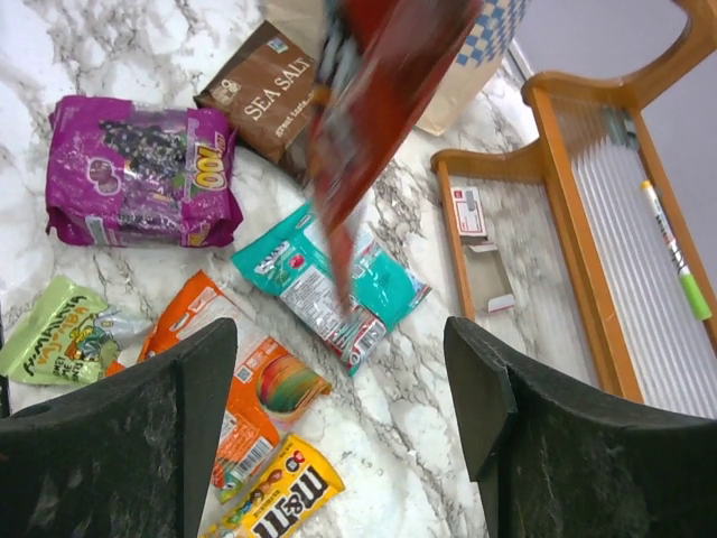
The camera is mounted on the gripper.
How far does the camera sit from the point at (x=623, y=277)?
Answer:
15.2 in
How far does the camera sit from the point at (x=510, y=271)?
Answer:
21.5 in
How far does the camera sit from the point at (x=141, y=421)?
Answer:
3.2 in
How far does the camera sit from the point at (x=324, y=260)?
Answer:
17.5 in
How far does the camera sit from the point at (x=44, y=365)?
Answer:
13.7 in
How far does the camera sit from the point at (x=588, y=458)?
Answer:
2.4 in
